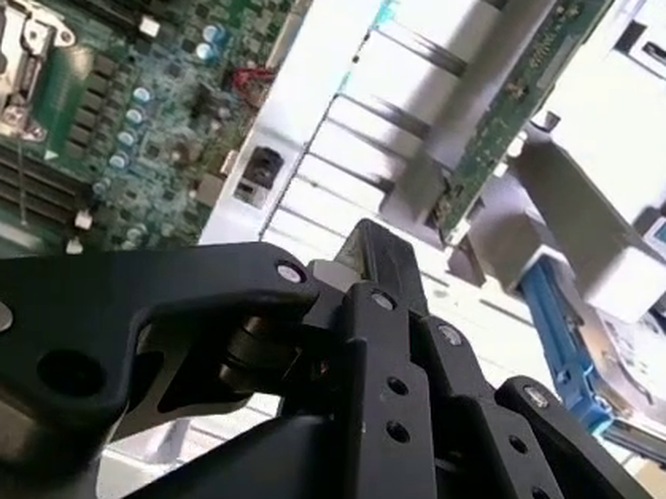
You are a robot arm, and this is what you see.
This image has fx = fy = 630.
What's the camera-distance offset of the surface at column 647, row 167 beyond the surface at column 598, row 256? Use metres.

About 0.111 m

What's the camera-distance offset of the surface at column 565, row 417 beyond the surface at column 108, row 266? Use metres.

About 0.022 m

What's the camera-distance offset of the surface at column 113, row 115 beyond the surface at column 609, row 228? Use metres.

About 0.080 m

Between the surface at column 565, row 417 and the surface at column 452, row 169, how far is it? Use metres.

About 0.263 m

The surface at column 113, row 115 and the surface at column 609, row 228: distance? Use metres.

About 0.253 m

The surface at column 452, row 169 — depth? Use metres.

About 0.362 m

